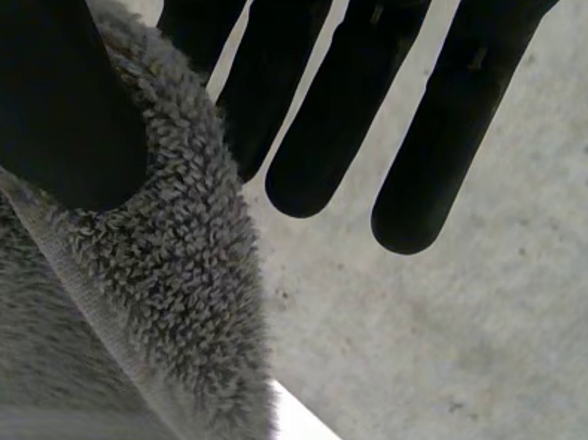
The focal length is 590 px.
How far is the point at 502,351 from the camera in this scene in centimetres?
58.1

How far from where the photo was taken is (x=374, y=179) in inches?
23.70

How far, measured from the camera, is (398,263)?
600mm

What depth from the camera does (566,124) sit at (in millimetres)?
559

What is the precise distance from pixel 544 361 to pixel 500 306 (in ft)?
0.207

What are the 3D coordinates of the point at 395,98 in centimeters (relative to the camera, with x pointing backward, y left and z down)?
(-59.7, -9.8, -11.9)

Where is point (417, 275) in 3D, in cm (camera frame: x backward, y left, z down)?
(-59.6, -12.0, 5.5)

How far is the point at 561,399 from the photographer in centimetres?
57.1

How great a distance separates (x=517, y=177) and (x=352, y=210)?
155mm

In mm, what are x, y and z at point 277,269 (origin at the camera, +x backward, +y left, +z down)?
(-631, 19, 54)

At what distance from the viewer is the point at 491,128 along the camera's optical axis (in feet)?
1.883

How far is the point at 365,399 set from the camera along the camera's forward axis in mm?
615

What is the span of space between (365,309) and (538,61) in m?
0.282

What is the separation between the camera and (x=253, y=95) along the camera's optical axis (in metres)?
0.134

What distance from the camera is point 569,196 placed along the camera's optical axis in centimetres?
56.1

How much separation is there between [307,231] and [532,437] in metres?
0.291

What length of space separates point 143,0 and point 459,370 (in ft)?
1.701

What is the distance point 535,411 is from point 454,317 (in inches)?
4.43
